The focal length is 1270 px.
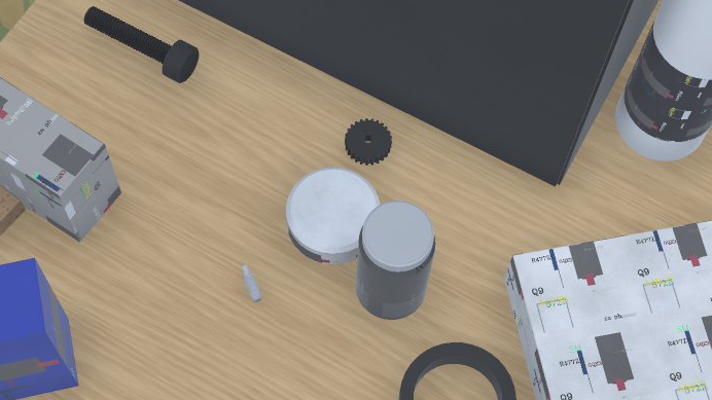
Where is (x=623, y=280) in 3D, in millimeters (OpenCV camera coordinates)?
(230, 69, 1091)

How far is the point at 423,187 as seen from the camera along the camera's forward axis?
46.72 inches

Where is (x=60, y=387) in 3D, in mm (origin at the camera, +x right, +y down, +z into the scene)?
(-254, 161, 1090)

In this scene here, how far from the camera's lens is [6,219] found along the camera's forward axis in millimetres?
1147

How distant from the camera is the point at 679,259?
3.609 feet

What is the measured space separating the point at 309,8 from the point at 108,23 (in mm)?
210

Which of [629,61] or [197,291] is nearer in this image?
[197,291]

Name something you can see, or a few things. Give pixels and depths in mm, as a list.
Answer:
- box (19, 145): 1082 mm
- jar (394, 259): 1016 mm

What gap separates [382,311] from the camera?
1.108 m

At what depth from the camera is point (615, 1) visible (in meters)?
0.913

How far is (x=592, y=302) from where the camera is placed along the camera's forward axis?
108.1 cm

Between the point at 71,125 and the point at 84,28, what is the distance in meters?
0.192

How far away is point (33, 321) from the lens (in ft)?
3.183

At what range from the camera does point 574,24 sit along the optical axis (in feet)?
3.154

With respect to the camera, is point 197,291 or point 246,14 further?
point 246,14

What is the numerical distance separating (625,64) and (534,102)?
0.674 ft

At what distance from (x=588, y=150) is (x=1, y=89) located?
541 millimetres
